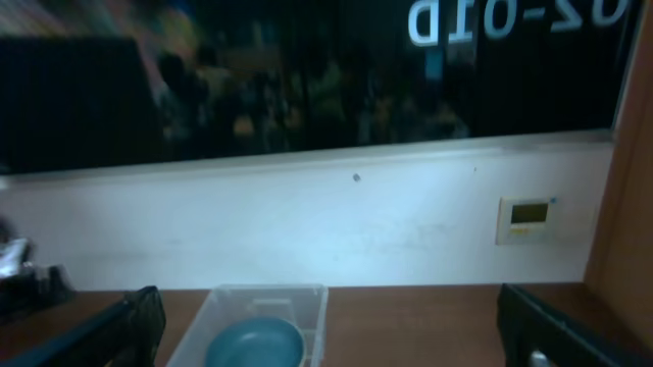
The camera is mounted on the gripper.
1. Depth estimate for point <188, 293>, please. (in inches)
37.7 inches
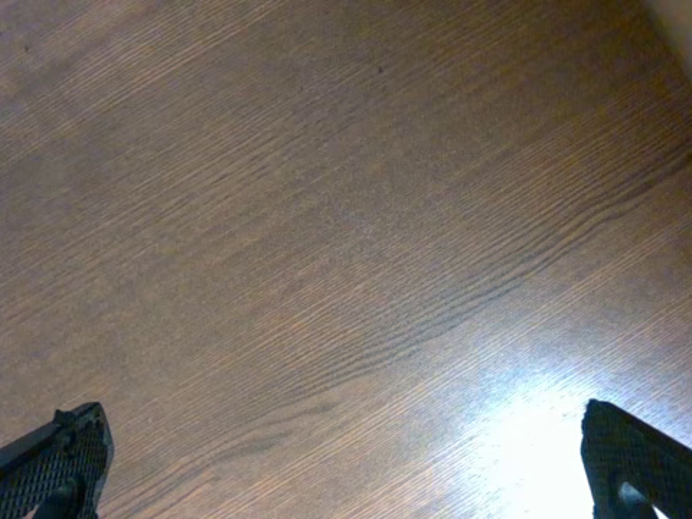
2. Depth estimate for point <410, 113>, please. (in inches)
14.0 inches
